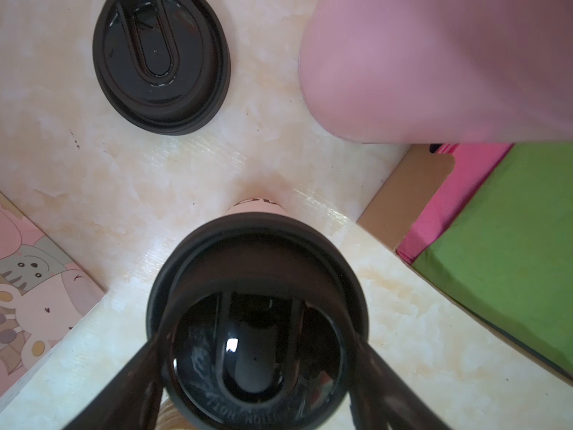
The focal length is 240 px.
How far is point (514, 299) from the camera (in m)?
0.17
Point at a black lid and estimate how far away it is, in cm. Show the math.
Location: (162, 64)
Edge pixels: (94, 67), (230, 67)
Span in pixels = 230 - 94 = 136 px
Actual span ≈ 8.4 cm
Depth = focal length * actual span / span in pixels = 240 * 8.4 / 136 = 14.8 cm
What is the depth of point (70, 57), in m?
0.18
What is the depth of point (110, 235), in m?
0.20
